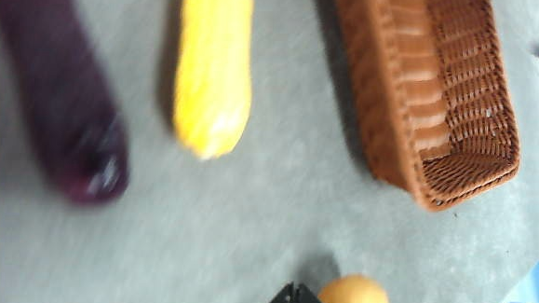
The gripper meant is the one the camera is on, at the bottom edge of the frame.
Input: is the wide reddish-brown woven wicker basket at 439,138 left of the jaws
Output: no
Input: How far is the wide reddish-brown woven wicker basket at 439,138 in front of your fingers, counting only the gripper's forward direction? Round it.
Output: 33 centimetres
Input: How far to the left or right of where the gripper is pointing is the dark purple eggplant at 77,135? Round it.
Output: left: 10 centimetres
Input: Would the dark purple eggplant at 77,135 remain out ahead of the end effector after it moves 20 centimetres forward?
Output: no
